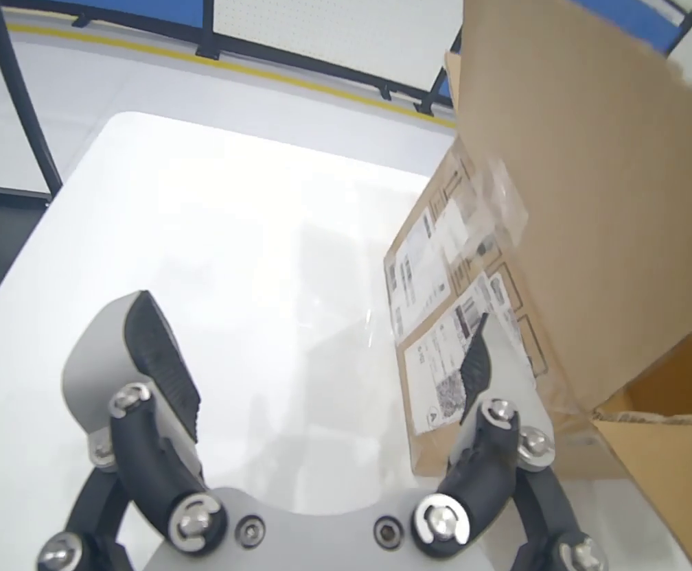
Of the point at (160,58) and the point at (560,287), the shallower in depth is the point at (560,287).
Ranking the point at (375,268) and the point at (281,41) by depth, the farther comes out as the point at (281,41).
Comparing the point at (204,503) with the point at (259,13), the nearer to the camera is the point at (204,503).
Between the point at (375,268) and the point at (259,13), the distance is 2.2 metres.
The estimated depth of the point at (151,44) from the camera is 1.8 metres.
